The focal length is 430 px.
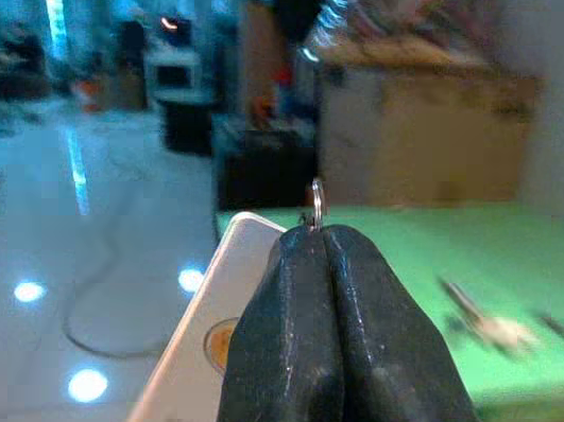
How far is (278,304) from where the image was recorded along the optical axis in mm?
65

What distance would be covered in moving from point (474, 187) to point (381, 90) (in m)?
0.282

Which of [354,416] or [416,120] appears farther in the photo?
[416,120]

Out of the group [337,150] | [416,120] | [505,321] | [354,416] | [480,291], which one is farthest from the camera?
[337,150]

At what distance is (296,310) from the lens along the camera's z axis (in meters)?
0.063

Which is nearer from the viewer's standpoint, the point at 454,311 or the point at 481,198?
the point at 454,311

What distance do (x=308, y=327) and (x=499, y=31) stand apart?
1.048 m

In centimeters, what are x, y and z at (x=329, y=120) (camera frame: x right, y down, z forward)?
(11.6, -21.7, 102.8)

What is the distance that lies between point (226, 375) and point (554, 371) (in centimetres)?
47.1

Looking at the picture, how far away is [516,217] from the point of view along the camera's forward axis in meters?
0.826

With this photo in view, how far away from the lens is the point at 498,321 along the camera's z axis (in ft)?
1.531

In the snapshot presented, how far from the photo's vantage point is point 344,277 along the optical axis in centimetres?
7.1

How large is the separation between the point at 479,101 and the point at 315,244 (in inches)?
32.95

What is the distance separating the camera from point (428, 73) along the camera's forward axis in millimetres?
795

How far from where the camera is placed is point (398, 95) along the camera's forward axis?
771 millimetres

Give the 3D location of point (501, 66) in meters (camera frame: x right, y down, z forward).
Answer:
(0.472, -0.311, 0.909)

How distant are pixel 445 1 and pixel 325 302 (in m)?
0.907

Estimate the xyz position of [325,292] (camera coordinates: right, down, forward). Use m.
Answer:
(0.007, 0.013, 0.068)

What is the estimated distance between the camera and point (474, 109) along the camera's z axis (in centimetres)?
80.6

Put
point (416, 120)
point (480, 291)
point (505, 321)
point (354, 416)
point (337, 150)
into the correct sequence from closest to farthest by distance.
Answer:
point (354, 416)
point (505, 321)
point (480, 291)
point (416, 120)
point (337, 150)

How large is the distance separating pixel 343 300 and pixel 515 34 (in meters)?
1.005

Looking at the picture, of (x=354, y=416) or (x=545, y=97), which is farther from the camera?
(x=545, y=97)

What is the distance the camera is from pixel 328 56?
942 mm
